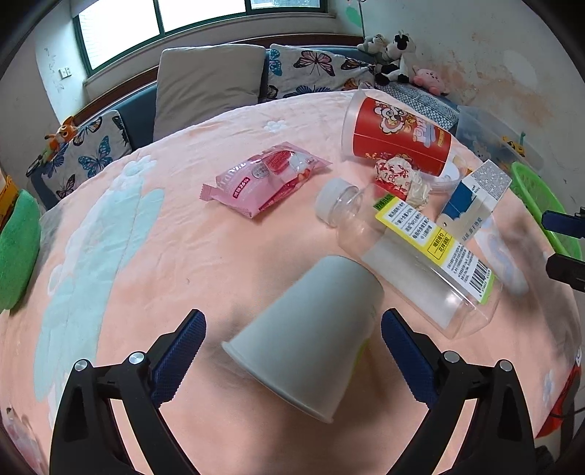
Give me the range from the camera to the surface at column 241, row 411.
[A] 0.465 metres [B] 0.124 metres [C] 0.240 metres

B

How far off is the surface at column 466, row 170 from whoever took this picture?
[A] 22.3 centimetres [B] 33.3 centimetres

A

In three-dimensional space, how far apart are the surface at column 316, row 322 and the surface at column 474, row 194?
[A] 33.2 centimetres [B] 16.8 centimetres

B

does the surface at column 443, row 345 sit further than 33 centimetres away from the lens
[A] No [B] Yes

A

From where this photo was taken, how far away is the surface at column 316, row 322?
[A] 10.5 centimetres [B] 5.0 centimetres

A

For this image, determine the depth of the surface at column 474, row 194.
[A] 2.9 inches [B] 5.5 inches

B

